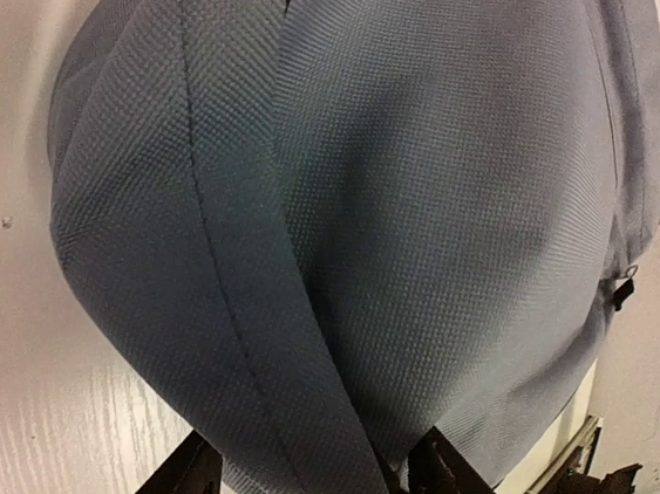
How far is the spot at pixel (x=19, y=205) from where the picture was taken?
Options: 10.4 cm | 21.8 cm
10.4 cm
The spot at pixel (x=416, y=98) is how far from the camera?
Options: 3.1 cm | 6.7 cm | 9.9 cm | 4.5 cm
9.9 cm
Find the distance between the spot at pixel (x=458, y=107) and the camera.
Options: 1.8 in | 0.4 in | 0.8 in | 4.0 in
4.0 in
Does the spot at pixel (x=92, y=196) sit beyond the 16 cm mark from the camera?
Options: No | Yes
No
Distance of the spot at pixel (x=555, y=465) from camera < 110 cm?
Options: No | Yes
Yes
